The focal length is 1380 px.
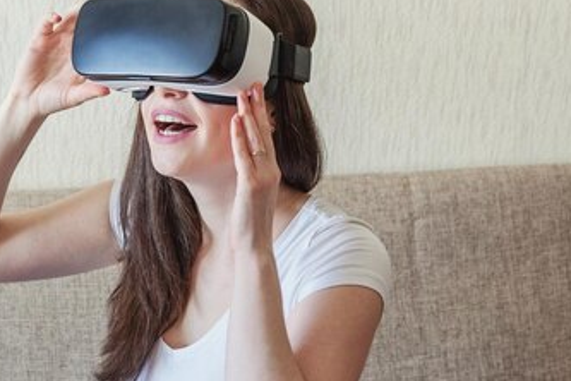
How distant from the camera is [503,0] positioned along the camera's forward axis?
6.67 ft

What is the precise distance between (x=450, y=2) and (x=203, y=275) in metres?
0.70

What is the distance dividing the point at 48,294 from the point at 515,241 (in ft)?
2.06

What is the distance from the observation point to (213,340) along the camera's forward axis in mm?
1395

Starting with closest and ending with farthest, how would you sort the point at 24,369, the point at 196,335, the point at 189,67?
the point at 189,67 < the point at 196,335 < the point at 24,369

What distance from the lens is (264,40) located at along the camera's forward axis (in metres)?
1.30

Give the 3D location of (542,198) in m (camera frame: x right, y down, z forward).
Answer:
(0.35, 0.01, 1.90)

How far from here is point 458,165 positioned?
2.04 meters

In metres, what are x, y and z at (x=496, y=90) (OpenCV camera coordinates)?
(0.31, -0.15, 2.05)

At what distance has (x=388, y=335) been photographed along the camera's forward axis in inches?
71.6

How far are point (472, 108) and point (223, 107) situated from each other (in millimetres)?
773

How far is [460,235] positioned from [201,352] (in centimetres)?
56

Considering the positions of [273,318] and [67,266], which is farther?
[67,266]

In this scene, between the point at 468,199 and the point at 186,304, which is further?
the point at 468,199

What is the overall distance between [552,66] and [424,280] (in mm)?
427

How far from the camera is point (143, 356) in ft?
4.81

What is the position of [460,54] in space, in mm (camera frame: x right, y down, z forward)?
(253, -197, 2029)

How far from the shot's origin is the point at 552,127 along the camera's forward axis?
2.07m

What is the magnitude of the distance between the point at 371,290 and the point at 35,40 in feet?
1.49

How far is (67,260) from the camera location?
62.0 inches

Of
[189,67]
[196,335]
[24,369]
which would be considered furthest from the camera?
[24,369]

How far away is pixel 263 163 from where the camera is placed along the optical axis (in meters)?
1.23
